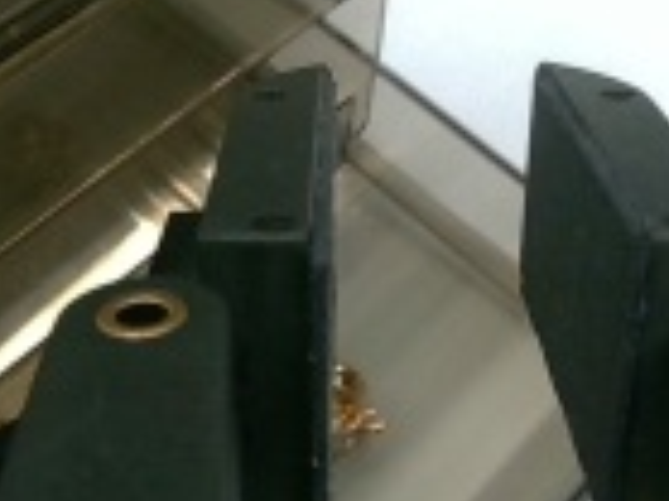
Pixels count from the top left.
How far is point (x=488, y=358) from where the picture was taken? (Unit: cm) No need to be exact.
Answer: Maybe 17cm.
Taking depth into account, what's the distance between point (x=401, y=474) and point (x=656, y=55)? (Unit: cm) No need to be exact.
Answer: Around 10cm.
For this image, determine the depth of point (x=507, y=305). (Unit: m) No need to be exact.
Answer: Approximately 0.17m.
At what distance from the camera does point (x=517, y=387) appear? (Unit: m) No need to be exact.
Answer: 0.17m.
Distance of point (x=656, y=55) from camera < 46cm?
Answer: yes
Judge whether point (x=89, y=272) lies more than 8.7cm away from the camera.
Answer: yes
